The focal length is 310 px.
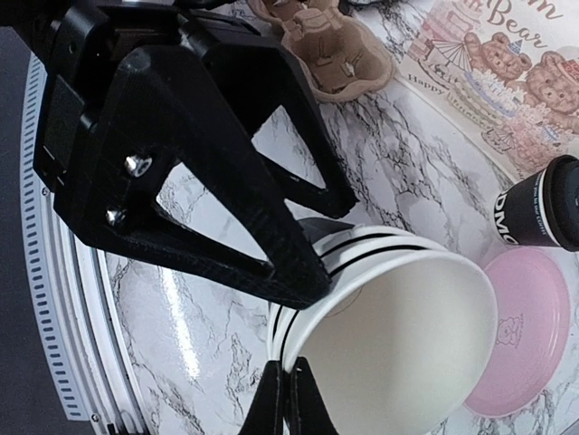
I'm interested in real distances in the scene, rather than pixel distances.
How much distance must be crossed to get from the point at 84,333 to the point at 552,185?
485mm

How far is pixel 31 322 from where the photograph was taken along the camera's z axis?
28.2 cm

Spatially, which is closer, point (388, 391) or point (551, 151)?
point (388, 391)

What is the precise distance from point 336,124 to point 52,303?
38.0 cm

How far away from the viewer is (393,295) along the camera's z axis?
134 mm

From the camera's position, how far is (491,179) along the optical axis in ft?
1.02

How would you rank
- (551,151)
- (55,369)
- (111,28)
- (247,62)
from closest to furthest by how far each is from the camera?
(111,28) → (247,62) → (551,151) → (55,369)

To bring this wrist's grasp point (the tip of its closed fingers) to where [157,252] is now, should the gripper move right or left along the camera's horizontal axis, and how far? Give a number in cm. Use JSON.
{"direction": "left", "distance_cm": 3.8}

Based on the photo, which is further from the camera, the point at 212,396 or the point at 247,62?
the point at 212,396

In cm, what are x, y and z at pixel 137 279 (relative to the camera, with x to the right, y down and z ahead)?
(-14.7, 6.5, 29.0)

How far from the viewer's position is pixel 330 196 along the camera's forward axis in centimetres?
14.2

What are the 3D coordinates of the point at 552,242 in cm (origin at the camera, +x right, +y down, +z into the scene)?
(24.6, 2.4, 20.9)

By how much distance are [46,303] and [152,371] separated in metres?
0.16

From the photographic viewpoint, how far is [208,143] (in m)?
0.06

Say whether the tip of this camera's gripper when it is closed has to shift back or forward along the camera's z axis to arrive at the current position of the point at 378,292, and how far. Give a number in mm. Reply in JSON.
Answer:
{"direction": "forward", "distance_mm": 44}

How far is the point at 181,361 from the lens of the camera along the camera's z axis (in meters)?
0.28

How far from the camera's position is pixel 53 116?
6.9 cm

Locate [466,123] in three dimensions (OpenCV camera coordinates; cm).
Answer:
(20.8, -10.3, 30.0)

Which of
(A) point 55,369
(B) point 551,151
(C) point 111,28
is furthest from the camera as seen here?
(A) point 55,369

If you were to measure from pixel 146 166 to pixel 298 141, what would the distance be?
0.25 m

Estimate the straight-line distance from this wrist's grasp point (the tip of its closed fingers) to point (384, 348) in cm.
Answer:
6.3

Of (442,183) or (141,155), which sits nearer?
(141,155)

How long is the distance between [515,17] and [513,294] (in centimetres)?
28.9

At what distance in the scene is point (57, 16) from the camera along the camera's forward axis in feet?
0.26

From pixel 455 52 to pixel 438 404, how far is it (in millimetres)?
280

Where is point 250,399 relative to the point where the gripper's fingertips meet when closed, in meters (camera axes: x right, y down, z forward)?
(-0.033, 0.131, 0.181)

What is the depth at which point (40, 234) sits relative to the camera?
0.975ft
